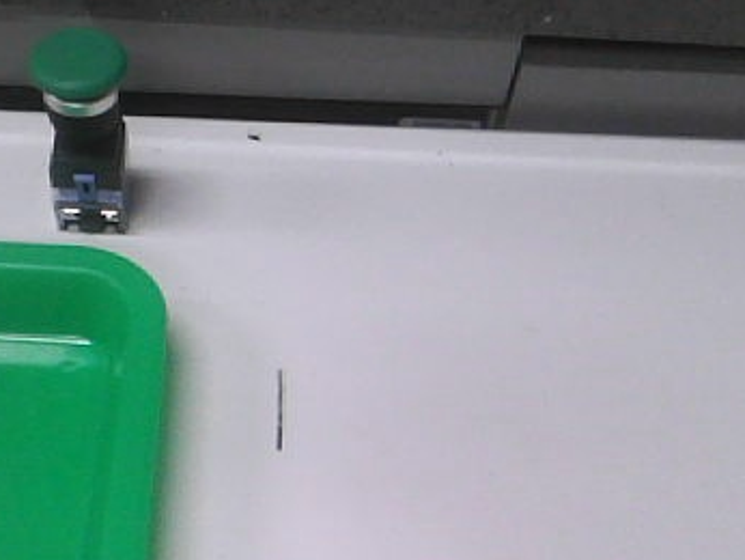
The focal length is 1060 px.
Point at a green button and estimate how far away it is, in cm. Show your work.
Pixel: (78, 63)
Endpoints: (31, 64), (125, 64)
Size in pixels = 125 − 31 = 94 px
True size ≈ 3.5 cm
Distance = focal length × true size ÷ size in pixels = 1060 × 3.5 ÷ 94 = 39.5 cm
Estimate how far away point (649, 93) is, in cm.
48.6
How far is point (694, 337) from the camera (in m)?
0.42
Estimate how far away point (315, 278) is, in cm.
43.8
